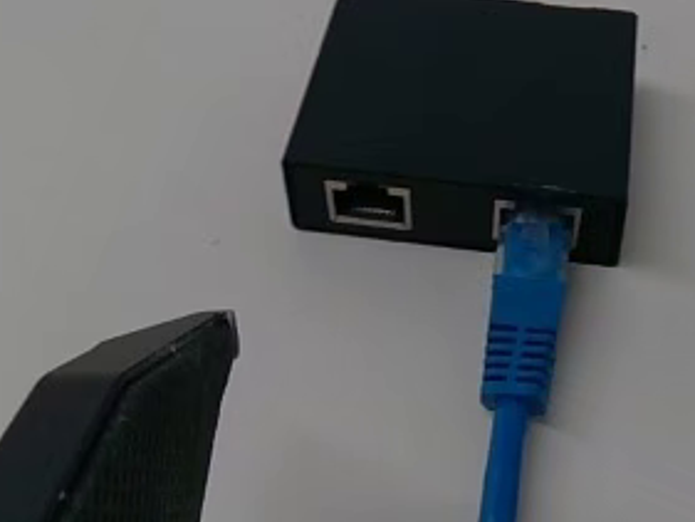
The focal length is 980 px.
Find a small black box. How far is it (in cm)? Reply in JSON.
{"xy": [453, 110], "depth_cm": 15.6}
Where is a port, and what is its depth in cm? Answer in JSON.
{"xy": [359, 204], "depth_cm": 15.5}
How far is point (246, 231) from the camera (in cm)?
16.3
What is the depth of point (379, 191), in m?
0.15
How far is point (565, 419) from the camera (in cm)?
14.2
